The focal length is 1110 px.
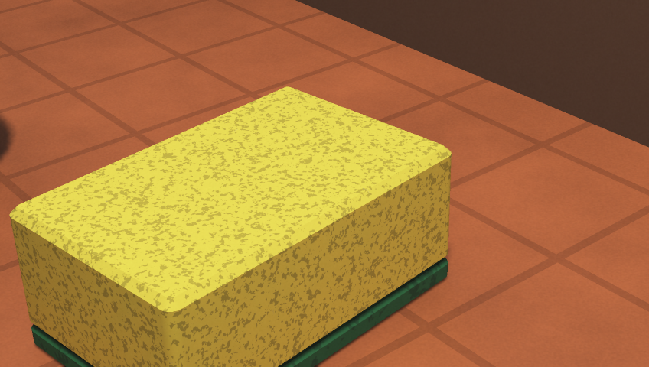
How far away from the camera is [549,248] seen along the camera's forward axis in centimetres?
31.5

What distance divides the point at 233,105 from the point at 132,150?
0.153 feet

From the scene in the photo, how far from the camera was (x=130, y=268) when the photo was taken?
0.24 m

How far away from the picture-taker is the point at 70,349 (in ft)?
0.89

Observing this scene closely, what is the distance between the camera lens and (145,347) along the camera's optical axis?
23.8cm

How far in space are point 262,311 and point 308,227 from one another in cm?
2.2

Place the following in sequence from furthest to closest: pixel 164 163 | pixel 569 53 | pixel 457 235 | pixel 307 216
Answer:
pixel 569 53 > pixel 457 235 > pixel 164 163 > pixel 307 216

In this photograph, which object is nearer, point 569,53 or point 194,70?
point 194,70

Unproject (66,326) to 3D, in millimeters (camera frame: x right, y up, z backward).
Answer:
(-61, -34, -263)

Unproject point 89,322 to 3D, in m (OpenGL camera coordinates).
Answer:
(-0.054, -0.032, -0.253)

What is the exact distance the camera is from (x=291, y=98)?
12.28 inches

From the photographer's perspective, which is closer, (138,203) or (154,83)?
(138,203)

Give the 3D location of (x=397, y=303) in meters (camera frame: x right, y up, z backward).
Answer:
(0.019, -0.031, -0.288)

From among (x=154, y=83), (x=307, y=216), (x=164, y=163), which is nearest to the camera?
(x=307, y=216)

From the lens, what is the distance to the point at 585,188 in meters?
0.34

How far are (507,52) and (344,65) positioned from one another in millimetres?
263

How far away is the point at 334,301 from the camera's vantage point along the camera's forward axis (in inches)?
10.51

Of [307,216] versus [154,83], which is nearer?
[307,216]

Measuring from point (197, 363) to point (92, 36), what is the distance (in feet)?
0.86

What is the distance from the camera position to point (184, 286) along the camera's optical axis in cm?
23.1

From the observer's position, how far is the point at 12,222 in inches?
10.32
